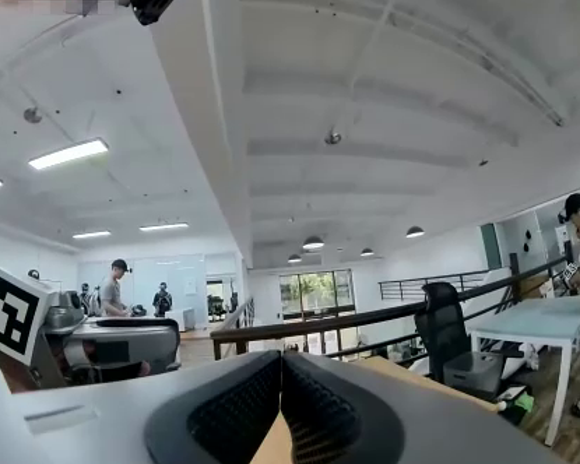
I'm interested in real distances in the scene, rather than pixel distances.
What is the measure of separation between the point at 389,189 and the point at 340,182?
60.51 inches

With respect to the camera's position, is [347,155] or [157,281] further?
[157,281]

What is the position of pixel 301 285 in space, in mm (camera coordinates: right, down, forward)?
(414, 1969, 7550)

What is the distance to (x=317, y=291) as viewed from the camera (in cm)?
756.3

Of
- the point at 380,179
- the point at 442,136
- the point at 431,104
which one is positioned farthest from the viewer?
the point at 380,179

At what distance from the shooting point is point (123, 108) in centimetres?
227.7

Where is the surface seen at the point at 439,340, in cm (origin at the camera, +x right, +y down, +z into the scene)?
(91.9, 63.9, 102.9)

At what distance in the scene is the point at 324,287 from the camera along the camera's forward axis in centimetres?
763.9

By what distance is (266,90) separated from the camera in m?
2.509

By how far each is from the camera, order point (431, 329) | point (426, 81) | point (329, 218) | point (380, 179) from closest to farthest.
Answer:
point (431, 329) < point (426, 81) < point (380, 179) < point (329, 218)

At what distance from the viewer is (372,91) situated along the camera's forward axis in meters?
2.599

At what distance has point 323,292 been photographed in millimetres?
7581

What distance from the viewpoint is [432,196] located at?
5985mm

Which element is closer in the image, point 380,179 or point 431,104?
point 431,104

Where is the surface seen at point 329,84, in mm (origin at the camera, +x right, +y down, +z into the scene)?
(512, -1945, 2496)

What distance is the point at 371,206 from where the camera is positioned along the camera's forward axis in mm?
6497

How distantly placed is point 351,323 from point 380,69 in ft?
9.629

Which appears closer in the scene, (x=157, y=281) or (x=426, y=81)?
(x=426, y=81)

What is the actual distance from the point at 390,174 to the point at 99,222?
27.335 feet

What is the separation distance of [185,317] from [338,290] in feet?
20.827

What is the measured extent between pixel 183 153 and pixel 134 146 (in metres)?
0.873

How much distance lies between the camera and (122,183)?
3.996 metres

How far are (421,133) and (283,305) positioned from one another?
255.82 inches
